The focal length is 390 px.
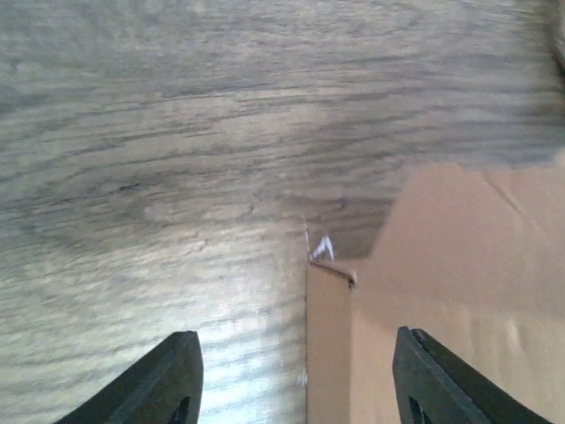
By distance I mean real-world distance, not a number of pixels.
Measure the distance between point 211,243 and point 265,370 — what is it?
0.07m

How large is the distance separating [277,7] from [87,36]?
85 millimetres

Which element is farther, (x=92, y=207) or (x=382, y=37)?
(x=382, y=37)

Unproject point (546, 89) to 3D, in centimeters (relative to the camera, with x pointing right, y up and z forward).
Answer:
(15.6, 7.2, 22.4)

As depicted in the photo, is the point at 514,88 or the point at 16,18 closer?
the point at 16,18

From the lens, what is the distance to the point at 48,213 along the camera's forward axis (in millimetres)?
162

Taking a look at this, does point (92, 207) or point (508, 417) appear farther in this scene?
point (92, 207)

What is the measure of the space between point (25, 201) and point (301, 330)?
0.13m

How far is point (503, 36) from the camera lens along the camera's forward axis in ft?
0.71

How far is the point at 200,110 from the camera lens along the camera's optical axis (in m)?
0.18

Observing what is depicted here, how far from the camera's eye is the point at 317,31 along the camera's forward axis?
19.0 cm

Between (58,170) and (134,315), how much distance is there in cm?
6.8

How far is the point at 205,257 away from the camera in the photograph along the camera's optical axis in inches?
6.95

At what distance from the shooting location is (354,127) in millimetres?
194

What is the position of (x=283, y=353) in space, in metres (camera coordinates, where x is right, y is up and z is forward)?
(0.001, -0.067, 0.185)

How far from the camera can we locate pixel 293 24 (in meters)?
0.19

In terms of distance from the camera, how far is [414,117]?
0.20 meters

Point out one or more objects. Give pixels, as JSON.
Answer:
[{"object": "box", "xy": [472, 297]}]
